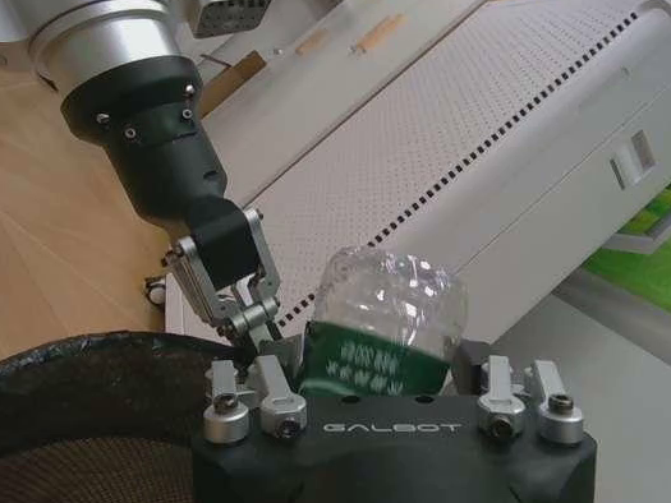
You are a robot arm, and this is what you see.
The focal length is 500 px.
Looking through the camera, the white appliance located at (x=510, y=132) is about 68 cm away.
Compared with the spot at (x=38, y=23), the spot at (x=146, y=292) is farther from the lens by 92 cm.
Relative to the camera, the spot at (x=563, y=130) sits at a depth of 69 cm.
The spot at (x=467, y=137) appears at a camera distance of 73 cm.
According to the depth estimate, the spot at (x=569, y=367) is 91 cm from the camera.
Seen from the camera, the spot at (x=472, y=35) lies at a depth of 104 cm.
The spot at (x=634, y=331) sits 87 cm from the camera.
